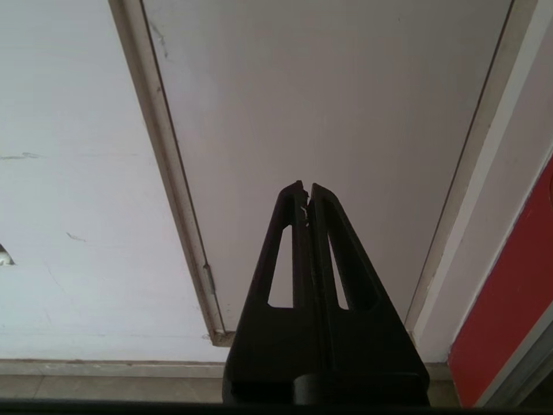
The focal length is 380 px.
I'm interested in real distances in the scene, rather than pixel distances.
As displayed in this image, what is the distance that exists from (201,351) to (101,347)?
0.302 metres

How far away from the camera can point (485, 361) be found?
825 millimetres

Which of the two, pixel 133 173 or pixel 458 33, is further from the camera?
pixel 133 173

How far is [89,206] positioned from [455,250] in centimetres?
74.5

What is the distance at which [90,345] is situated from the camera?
42.97 inches

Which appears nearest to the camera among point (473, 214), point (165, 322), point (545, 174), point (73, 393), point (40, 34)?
point (40, 34)

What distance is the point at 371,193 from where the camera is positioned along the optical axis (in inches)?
28.44

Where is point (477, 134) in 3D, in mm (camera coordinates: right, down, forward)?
(343, -125, 636)

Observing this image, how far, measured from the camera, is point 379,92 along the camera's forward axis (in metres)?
0.590

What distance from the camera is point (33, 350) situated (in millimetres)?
1124

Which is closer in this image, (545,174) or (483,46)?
(483,46)

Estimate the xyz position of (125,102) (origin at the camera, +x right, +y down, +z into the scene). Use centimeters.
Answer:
(-23.6, -16.4, 57.6)

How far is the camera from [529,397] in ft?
2.635

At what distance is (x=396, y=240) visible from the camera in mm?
807

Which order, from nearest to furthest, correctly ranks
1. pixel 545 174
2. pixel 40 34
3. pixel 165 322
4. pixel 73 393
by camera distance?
pixel 40 34
pixel 545 174
pixel 165 322
pixel 73 393

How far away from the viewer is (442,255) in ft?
2.716

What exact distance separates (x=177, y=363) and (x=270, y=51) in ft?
3.173

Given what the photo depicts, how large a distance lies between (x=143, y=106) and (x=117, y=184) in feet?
0.573

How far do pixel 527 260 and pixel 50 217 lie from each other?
36.08 inches

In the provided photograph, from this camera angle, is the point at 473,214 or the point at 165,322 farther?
the point at 165,322

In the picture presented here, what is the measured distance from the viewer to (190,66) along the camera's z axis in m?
0.568

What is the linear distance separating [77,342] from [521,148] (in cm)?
119.9

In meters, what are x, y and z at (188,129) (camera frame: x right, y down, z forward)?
(-0.152, -0.134, 0.640)
